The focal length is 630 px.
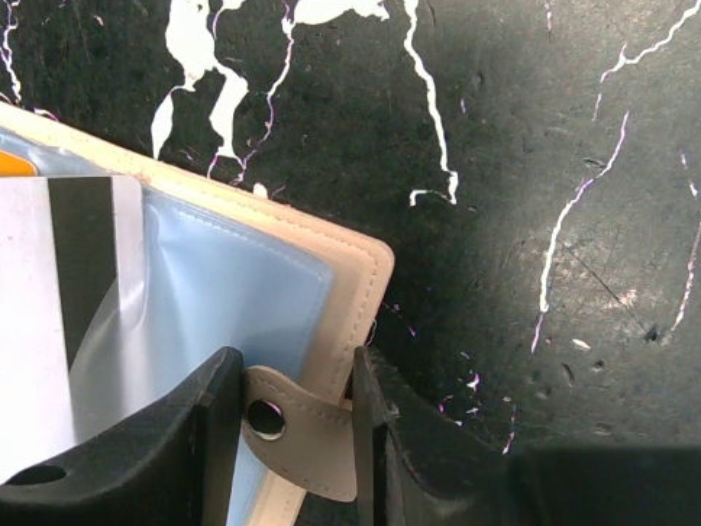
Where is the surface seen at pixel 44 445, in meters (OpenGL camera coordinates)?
(-0.081, -0.048, -0.161)

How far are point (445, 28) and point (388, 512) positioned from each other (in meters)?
0.09

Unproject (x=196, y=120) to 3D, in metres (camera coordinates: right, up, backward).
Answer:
(-0.035, 0.032, -0.140)

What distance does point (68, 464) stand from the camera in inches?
2.99

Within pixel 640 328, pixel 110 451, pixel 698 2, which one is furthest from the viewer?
pixel 640 328

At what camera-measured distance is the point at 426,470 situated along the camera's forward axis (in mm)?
74

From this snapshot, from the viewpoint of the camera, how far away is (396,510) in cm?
7.5

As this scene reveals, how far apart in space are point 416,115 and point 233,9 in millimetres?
44

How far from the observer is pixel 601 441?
14.8cm

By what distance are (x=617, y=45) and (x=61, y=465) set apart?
0.12 meters

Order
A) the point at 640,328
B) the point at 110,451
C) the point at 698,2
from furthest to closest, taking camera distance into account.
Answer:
the point at 640,328 > the point at 698,2 > the point at 110,451

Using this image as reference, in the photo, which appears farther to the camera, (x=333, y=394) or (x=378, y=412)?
(x=333, y=394)

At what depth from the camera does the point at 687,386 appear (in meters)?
0.14

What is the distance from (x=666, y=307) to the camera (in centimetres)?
13.7

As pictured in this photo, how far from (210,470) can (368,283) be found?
0.06m

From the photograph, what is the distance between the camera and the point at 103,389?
15.6cm

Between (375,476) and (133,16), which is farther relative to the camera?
(133,16)

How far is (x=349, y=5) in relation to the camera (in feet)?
0.42

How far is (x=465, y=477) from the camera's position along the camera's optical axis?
0.234 feet

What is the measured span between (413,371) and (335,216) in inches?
1.65

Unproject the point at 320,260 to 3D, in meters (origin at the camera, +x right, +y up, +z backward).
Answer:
(-0.007, 0.001, -0.143)

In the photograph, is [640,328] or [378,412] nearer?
[378,412]

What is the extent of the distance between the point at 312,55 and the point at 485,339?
2.90 inches
